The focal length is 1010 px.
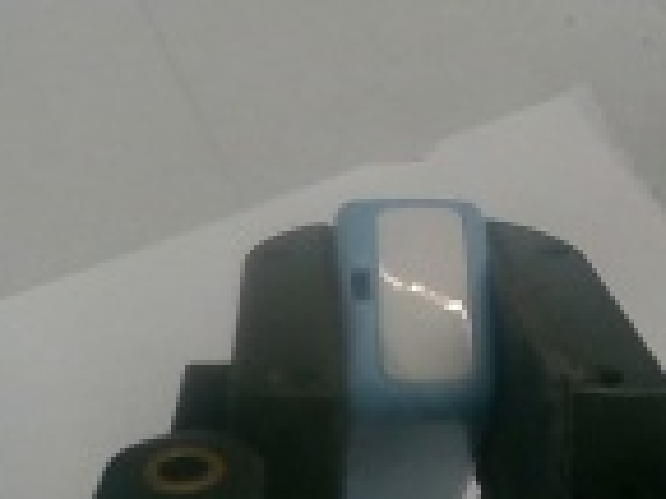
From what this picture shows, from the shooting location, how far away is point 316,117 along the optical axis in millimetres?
181

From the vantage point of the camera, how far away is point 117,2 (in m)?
0.20

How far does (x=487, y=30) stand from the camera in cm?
19.3

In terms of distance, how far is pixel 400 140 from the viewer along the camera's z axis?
0.586ft

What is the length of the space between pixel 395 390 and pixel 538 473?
1.6cm

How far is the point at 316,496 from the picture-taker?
7.7 cm

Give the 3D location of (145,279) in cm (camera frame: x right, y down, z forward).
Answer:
(-3.0, 0.5, 16.3)

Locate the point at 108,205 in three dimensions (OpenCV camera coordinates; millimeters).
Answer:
(-38, -7, 171)

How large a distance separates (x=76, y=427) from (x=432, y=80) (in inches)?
3.49

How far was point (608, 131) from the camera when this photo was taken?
0.18 meters

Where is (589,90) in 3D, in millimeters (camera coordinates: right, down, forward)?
(47, -29, 185)

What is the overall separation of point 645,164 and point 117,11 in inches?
4.06

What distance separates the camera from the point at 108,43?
19.1 cm

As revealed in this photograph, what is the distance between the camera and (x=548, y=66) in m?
0.19

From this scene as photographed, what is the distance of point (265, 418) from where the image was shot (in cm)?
7.6

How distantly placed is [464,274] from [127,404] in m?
0.07
